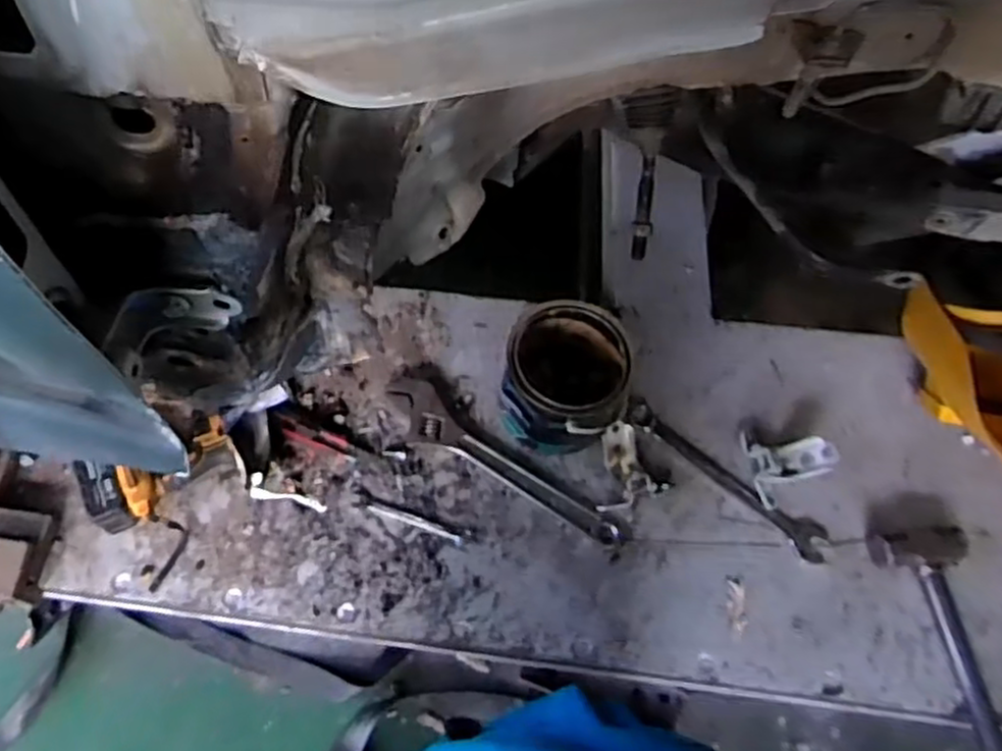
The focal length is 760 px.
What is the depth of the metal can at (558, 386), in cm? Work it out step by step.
Edge pixels: (566, 300), (566, 452)
Physical span ≈ 20.3 cm
Span in pixels = 452 − 300 = 152 px
Depth = focal length × physical span ÷ span in pixels = 760 × 20.3 ÷ 152 = 101.5 cm
